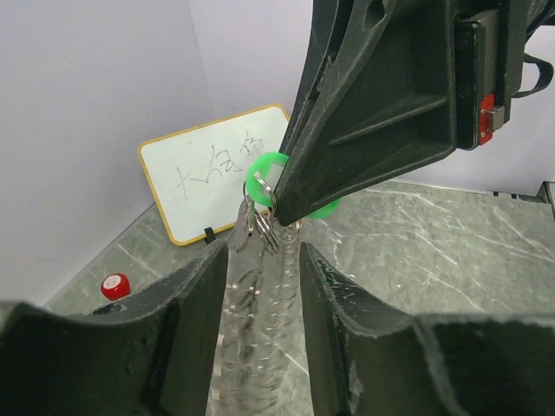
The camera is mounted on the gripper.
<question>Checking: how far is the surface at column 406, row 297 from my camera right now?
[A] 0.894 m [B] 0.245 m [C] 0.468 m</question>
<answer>C</answer>
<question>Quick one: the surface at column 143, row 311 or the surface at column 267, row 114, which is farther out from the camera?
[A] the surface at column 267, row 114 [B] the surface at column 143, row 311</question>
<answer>A</answer>
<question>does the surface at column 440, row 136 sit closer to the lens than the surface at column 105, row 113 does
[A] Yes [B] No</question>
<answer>A</answer>
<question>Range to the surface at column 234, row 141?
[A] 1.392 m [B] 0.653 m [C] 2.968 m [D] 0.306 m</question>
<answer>B</answer>
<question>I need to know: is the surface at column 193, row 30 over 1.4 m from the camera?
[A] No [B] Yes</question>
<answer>A</answer>
